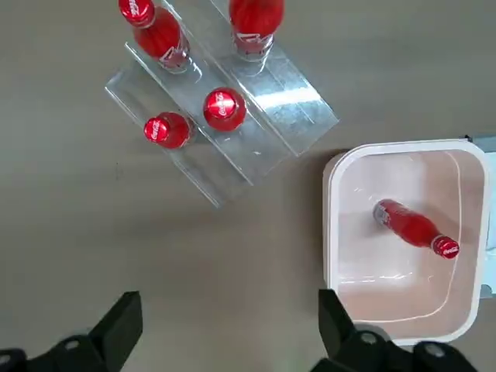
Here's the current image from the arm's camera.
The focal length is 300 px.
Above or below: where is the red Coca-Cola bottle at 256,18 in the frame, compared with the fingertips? above
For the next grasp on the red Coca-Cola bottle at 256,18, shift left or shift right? right
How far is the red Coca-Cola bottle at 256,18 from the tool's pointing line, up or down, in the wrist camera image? 0.189 m up
